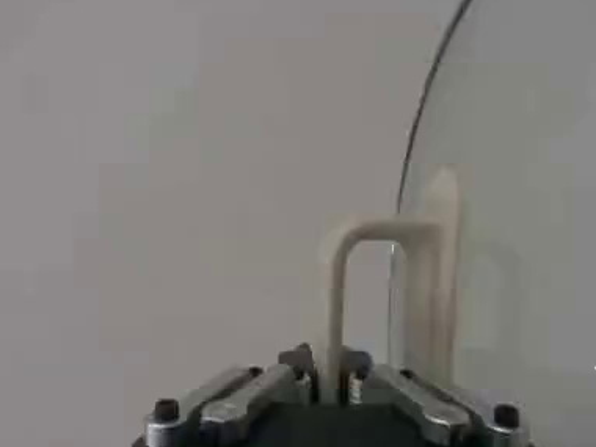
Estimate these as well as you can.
what is distance of the spot at (145,283) to the camera
[centimetres]
=> ~58.9 cm
For the spot at (35,65) and the spot at (331,367), whose distance to the camera is larger?
=> the spot at (35,65)
Guess how far the spot at (239,292) is from the lens. [centimetres]
=> ~58.0 cm
What's the depth to the spot at (162,347) in centimetres?
=> ~59.5 cm
